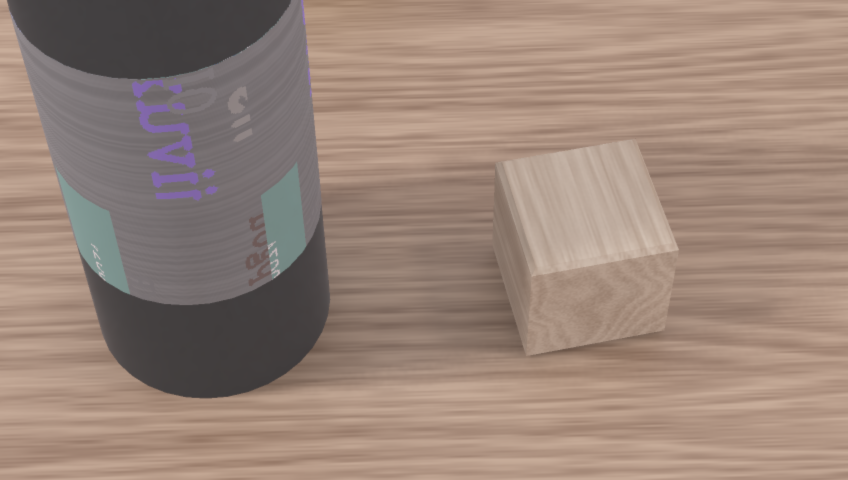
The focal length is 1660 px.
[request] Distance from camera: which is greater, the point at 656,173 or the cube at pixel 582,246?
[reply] The point at 656,173.
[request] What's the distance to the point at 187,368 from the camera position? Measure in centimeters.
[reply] 40.3 centimeters.
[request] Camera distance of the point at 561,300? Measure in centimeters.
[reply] 40.2 centimeters.
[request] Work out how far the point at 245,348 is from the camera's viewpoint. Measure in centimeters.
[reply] 40.0 centimeters.
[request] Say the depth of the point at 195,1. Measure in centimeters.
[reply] 31.0 centimeters.
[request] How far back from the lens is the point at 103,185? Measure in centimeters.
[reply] 35.2 centimeters.
